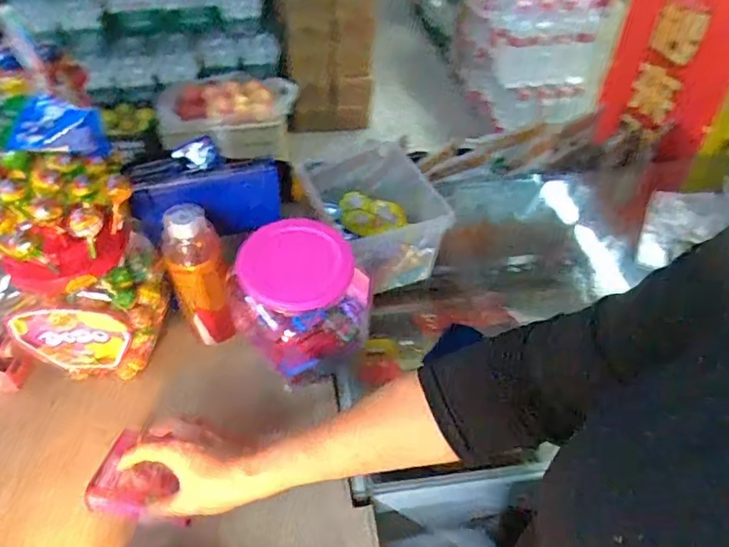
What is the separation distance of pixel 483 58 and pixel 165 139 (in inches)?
61.24

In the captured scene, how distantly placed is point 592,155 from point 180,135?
1873mm

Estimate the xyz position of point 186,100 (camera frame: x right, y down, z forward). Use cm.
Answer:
(-76.6, -74.7, 224.0)

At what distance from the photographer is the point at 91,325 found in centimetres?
54.7

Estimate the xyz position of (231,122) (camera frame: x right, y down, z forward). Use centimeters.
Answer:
(-59.1, -67.0, 232.3)

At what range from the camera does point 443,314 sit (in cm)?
91.6

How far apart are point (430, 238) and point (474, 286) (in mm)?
476

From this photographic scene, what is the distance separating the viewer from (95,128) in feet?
1.502

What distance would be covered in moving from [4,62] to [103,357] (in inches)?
12.82

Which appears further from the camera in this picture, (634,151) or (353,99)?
(353,99)

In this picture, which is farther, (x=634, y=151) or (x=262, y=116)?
(x=262, y=116)

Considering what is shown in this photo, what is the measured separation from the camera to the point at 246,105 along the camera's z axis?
2400 millimetres

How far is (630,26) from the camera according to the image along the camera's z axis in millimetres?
1034

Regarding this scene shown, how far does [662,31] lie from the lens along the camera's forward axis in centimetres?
95.3

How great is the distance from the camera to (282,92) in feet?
7.942

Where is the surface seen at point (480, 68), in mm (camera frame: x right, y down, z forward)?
(545, -968, 2514)

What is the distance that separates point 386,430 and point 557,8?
2528mm

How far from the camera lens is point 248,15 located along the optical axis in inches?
100.25

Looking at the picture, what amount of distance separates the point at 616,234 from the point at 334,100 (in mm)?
1855

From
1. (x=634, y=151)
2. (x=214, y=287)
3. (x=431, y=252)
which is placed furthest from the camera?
(x=634, y=151)

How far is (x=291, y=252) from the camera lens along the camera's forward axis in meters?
0.557

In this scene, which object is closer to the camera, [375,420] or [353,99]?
[375,420]

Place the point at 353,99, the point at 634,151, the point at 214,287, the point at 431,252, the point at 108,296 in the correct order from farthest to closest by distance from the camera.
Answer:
the point at 353,99
the point at 634,151
the point at 431,252
the point at 214,287
the point at 108,296
